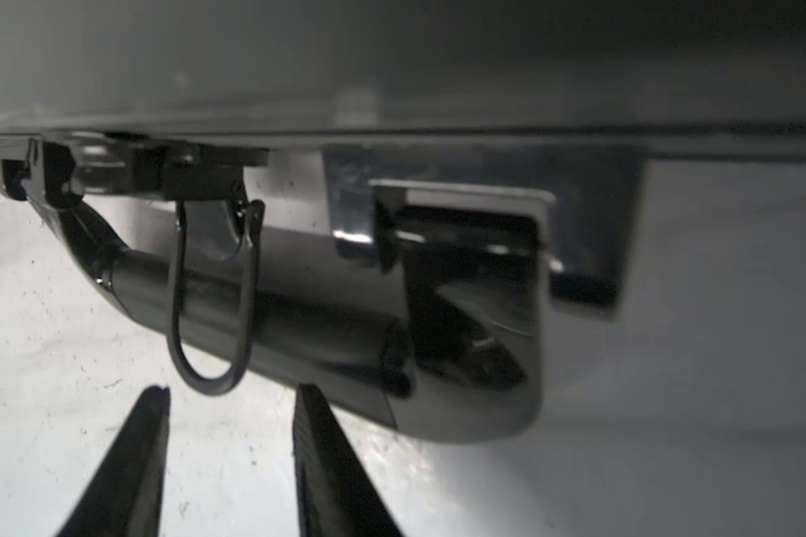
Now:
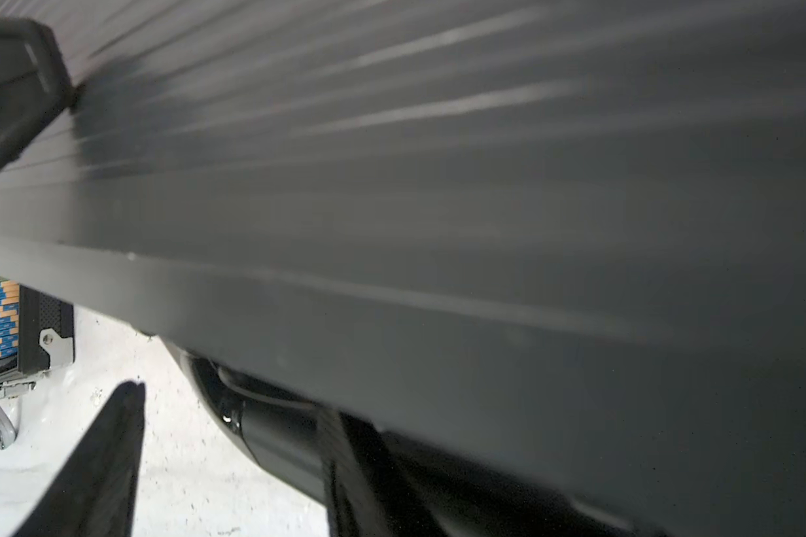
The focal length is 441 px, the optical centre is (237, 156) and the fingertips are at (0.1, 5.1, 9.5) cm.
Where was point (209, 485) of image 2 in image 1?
[97, 347]
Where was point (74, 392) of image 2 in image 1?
out of view
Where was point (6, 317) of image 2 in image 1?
out of view
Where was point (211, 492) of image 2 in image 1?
[98, 353]
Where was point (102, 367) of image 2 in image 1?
out of view
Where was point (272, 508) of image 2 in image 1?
[150, 356]
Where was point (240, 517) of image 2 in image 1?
[123, 369]
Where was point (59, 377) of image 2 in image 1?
out of view
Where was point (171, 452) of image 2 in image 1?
[63, 325]
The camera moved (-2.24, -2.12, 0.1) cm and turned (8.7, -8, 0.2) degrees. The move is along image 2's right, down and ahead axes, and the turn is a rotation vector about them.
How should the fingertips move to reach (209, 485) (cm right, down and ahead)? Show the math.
Same point in image 1: (97, 347)
Lens distortion: small, but non-square pixels can throw off triangulation
Depth ≈ 18.1 cm
Right of the camera ≈ -1.2 cm
Down from the camera ≈ 12.6 cm
Offset = (right, down, depth) - fingertips = (-1.2, 12.6, 18.1) - (0.1, 5.1, 9.5) = (-1.3, 7.5, 8.6) cm
If I closed now, would that point be between the fingertips? no
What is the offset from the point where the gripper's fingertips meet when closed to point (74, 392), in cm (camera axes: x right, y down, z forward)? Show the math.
Same point in image 1: out of view, so can't triangulate
Depth ≈ 28.2 cm
Right of the camera ≈ -10.4 cm
Down from the camera ≈ 14.1 cm
Offset = (right, down, depth) - fingertips = (-10.4, 14.1, 28.2) - (0.1, 5.1, 9.5) = (-10.5, 9.0, 18.7) cm
If I closed now, would that point be between the fingertips? no
